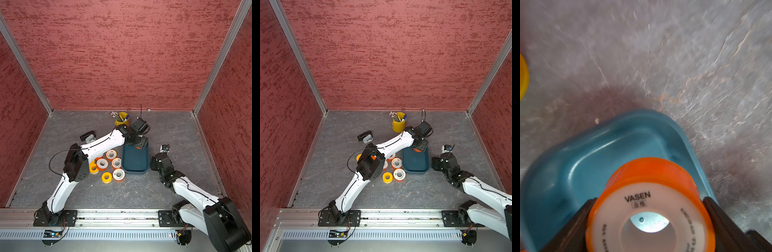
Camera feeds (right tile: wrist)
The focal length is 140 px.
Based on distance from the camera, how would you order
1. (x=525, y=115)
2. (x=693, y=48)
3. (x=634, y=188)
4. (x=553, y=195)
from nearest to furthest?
(x=634, y=188) < (x=553, y=195) < (x=525, y=115) < (x=693, y=48)

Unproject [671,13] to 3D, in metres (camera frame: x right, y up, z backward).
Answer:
(0.039, 0.159, -0.212)

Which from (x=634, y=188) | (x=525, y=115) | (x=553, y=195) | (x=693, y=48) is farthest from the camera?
(x=693, y=48)

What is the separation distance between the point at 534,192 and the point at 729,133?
0.803 feet

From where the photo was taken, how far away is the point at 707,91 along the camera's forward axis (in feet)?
0.688

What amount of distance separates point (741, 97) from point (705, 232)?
0.207 metres

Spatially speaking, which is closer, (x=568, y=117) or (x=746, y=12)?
(x=568, y=117)

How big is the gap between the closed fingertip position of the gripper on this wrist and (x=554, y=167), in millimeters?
110

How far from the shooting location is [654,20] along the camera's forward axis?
0.687 feet

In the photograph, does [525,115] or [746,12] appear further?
[746,12]

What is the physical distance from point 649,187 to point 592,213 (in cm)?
3.2

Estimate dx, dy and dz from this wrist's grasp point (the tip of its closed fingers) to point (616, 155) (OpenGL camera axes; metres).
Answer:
(-0.041, 0.013, -0.094)

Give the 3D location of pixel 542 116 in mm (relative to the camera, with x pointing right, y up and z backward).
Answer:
(-138, 12, -191)

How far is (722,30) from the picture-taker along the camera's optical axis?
0.217 m

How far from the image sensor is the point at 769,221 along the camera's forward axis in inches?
8.12

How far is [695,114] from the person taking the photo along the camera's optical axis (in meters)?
0.206

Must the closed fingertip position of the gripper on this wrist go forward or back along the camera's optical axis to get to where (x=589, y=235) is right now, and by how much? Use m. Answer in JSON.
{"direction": "back", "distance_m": 0.026}

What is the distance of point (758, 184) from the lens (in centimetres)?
20.8

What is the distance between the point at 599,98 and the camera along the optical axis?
7.77 inches

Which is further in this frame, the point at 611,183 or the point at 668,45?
the point at 668,45

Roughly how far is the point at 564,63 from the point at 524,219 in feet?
0.562

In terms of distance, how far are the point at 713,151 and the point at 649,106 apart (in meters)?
0.112

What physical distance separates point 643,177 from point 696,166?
84 mm

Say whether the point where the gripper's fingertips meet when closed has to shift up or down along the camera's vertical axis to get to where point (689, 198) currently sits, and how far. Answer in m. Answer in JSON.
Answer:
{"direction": "up", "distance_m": 0.017}

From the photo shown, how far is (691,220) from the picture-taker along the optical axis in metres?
0.070

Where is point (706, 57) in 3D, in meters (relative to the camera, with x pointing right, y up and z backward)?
(0.092, 0.098, -0.212)

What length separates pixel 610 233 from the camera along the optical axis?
0.234 ft
